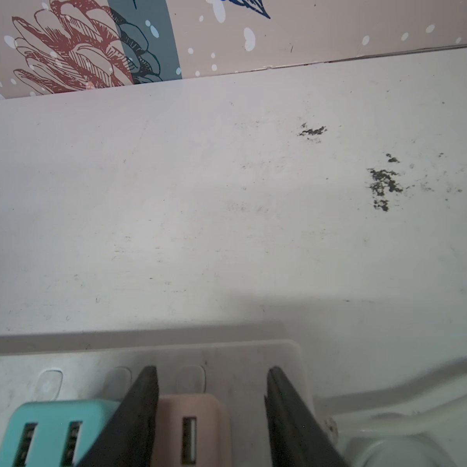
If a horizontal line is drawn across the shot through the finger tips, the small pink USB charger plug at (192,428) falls below it.
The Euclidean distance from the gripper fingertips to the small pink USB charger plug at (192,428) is 0.015 m.
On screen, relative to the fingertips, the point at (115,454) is lower.
